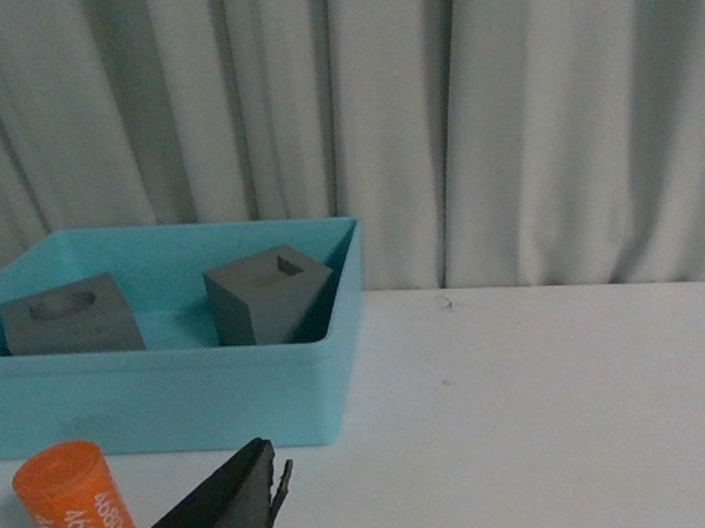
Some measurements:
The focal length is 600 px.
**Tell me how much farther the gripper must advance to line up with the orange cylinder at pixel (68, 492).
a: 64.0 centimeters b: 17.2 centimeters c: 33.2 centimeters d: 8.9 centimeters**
b

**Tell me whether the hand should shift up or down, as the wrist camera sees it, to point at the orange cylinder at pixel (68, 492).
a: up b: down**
b

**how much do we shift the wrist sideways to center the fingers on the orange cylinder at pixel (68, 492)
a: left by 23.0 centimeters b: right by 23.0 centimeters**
a

